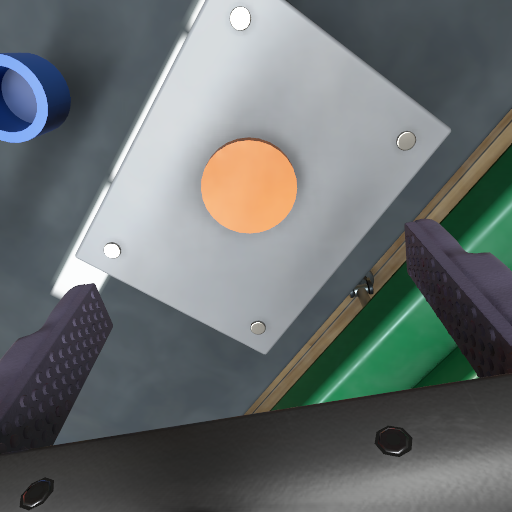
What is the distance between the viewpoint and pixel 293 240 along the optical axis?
0.25 metres

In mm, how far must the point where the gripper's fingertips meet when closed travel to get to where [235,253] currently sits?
102

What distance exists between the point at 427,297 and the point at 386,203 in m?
0.12

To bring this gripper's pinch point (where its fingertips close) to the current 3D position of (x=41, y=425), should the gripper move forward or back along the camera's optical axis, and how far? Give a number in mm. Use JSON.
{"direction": "back", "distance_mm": 44}

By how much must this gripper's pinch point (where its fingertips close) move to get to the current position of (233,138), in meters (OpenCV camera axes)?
(-0.010, -0.070, 0.071)

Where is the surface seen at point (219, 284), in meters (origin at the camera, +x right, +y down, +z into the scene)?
(-0.023, 0.018, 0.263)

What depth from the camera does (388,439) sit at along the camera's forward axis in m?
0.06

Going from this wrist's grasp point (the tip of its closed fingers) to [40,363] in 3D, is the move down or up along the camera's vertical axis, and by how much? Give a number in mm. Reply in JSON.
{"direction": "down", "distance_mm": 22}

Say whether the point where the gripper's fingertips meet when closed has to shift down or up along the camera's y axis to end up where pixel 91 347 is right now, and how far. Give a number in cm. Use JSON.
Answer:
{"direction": "down", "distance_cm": 2.3}

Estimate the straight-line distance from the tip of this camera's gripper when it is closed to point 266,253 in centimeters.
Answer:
10.2

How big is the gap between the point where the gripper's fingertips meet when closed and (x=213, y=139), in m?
0.10

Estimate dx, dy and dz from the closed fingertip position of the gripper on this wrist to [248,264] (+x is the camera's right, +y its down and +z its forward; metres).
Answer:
(-0.002, -0.002, 0.105)

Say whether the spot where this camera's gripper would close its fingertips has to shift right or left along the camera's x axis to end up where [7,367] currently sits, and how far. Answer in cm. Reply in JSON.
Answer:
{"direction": "left", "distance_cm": 6.5}

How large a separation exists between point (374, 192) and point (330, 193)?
2.5cm

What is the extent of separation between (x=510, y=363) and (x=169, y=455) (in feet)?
0.22

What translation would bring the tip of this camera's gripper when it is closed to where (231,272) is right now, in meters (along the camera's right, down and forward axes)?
(-0.013, 0.003, 0.107)

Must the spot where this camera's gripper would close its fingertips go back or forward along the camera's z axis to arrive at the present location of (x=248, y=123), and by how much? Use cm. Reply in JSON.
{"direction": "forward", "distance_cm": 6.8}

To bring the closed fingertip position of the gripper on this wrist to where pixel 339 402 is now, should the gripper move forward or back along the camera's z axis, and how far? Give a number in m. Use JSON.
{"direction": "back", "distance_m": 0.089}

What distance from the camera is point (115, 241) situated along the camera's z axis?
0.25 m

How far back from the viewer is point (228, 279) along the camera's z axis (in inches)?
10.30
